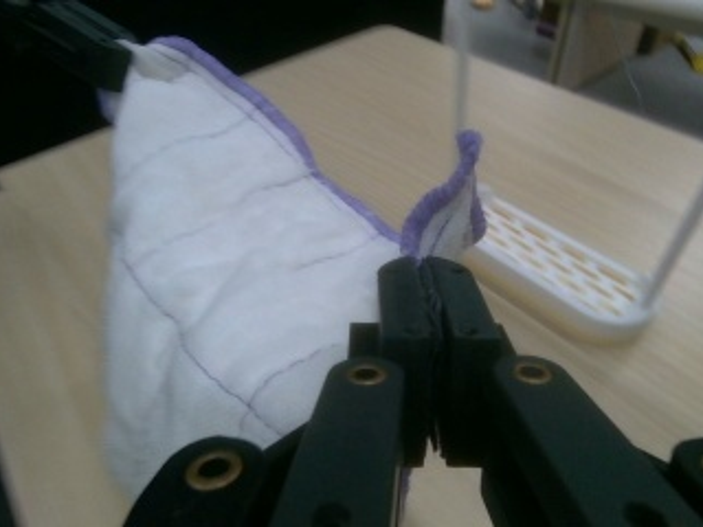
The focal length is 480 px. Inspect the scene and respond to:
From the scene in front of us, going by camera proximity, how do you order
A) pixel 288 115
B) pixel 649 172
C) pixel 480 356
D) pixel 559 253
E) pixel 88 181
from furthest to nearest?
pixel 288 115, pixel 88 181, pixel 649 172, pixel 559 253, pixel 480 356

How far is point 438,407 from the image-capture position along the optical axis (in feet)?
0.27

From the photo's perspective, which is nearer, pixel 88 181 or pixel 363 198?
pixel 363 198

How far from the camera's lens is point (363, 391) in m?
0.07

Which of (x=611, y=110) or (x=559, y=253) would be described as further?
(x=611, y=110)

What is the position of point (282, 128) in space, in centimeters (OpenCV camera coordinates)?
(-3.1, -6.1, 21.7)

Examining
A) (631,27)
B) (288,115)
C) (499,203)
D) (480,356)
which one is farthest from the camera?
(631,27)

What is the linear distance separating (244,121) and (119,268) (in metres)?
0.09

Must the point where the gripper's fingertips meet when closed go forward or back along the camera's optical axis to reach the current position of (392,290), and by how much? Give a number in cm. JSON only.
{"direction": "back", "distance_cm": 2.0}

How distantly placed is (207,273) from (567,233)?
0.993 feet

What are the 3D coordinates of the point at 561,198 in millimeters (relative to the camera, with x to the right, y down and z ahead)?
(181, -56, 401)

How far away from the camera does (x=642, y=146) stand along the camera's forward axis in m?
0.45

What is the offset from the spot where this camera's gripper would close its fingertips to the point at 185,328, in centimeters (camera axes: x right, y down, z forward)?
(-6.5, 1.3, 3.7)

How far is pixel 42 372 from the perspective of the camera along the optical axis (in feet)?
1.06

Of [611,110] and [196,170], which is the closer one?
[196,170]

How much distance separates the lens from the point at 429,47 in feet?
2.08

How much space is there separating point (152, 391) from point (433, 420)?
0.10 meters

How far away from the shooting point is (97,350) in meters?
0.33

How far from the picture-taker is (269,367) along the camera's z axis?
127 millimetres

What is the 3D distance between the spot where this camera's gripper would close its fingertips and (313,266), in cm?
6.1

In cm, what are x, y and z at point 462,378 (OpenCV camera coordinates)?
(1.8, 1.9, 7.6)

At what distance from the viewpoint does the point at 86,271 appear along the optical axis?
0.39 m

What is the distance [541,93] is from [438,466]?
17.49 inches

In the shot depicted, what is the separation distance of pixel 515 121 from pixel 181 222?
41.2 cm

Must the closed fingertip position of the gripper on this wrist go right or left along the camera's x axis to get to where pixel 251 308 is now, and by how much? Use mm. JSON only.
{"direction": "left", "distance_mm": 45}

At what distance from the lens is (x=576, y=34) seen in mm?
1578

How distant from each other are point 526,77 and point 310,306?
52.2cm
